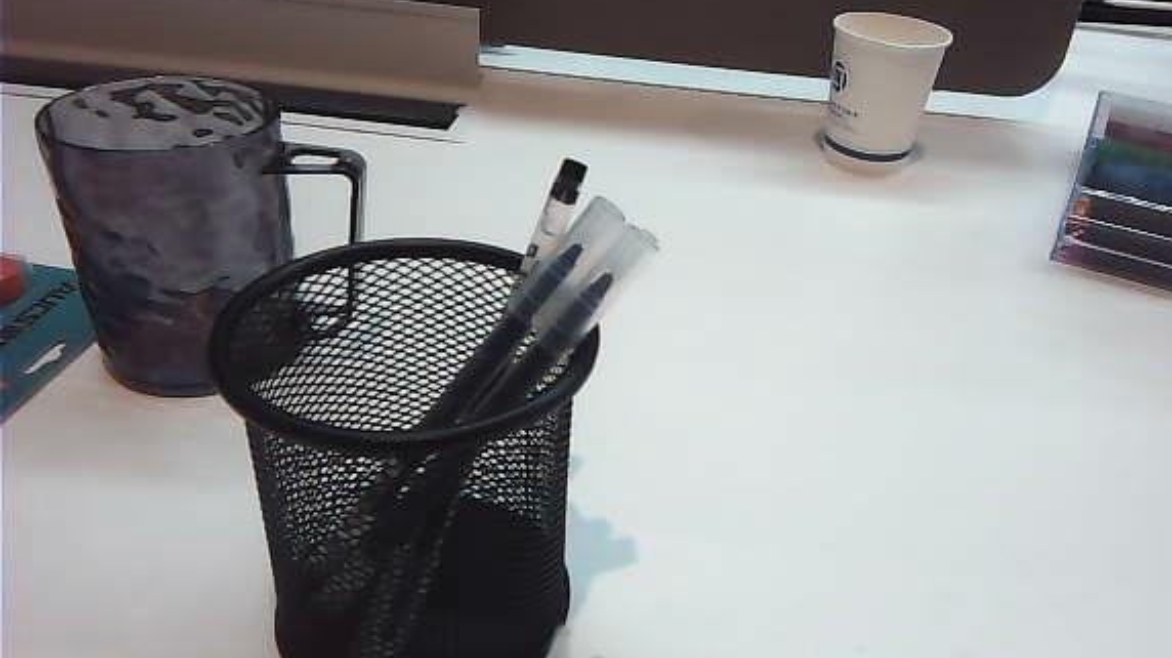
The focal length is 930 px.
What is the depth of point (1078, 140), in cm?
69.6
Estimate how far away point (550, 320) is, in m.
0.227
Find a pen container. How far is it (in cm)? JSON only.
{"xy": [416, 540], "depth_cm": 21.5}
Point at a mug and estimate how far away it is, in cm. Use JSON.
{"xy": [171, 165], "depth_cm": 30.3}
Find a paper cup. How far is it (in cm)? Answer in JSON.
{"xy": [886, 54], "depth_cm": 55.2}
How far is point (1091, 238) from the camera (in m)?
0.506
